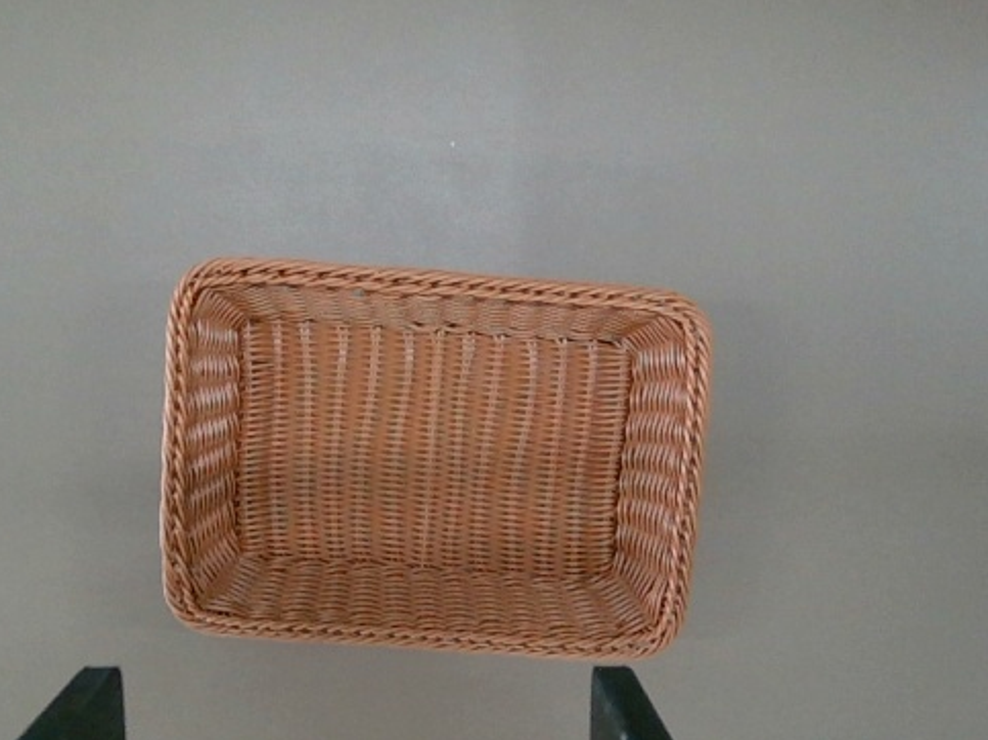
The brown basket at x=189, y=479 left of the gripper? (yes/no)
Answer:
Yes
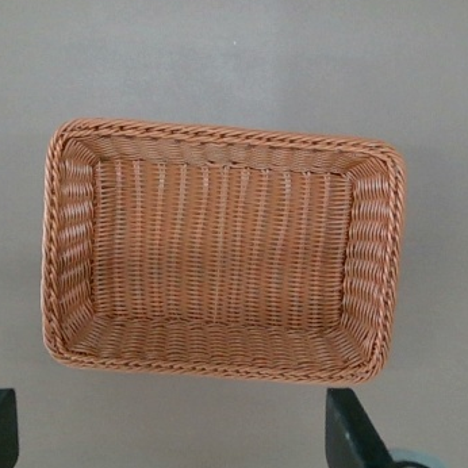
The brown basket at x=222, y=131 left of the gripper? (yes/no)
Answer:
No
